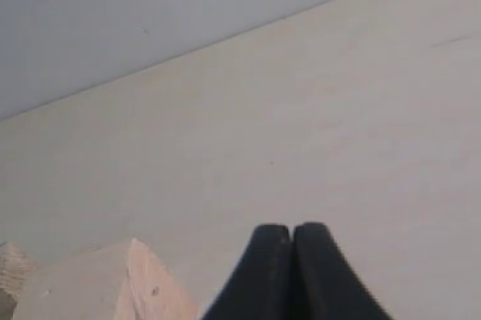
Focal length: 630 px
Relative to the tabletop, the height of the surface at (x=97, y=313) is 0.075 m.
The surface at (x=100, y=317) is 0.074 m above the tabletop.
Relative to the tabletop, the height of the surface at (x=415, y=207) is 0.000 m.
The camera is 0.310 m above the tabletop.
